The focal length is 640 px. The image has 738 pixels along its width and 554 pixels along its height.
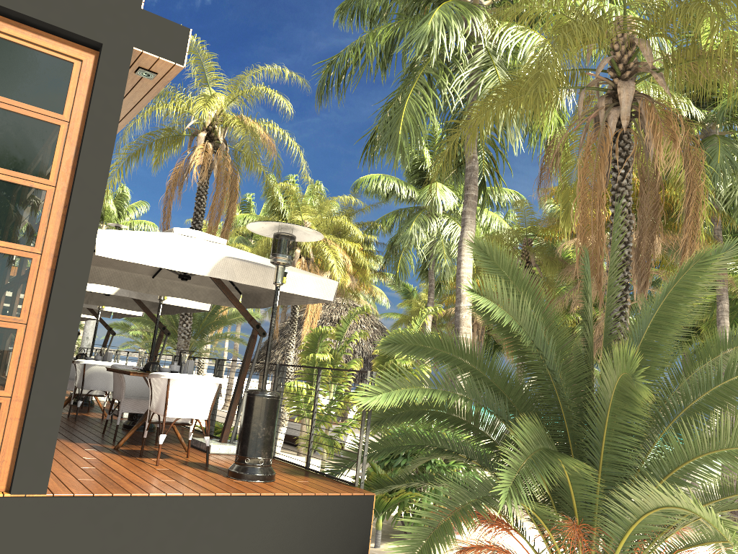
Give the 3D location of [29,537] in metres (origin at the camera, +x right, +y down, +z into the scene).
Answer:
(-2.04, 1.64, 3.85)

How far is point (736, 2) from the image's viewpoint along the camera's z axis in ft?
29.8

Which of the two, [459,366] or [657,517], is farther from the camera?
[459,366]

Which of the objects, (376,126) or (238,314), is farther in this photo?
(238,314)

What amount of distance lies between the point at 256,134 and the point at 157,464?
15.0 meters

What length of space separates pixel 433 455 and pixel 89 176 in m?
5.41

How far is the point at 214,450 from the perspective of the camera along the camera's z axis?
6581 millimetres

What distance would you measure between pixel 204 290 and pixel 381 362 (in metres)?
6.22

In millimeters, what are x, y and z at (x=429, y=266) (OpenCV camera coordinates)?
(2981, 87, 31657)

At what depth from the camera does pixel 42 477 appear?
3903 mm

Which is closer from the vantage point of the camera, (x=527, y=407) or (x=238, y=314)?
(x=527, y=407)

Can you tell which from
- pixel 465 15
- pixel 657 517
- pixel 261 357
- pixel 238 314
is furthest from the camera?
pixel 261 357

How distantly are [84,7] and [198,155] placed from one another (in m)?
15.9

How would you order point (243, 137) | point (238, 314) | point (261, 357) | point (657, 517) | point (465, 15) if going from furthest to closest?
point (261, 357)
point (238, 314)
point (243, 137)
point (465, 15)
point (657, 517)

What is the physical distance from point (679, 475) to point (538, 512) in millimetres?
1244

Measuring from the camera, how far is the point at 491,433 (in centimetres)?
698

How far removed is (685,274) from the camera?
5290 millimetres

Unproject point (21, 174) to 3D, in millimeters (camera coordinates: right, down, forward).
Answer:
(-2203, -570, 4057)

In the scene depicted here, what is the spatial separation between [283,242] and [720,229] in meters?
18.6

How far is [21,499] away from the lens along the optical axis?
12.6 feet

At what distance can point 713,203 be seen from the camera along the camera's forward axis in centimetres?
2032

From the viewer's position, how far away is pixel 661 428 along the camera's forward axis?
19.5ft

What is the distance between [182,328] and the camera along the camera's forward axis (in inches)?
785
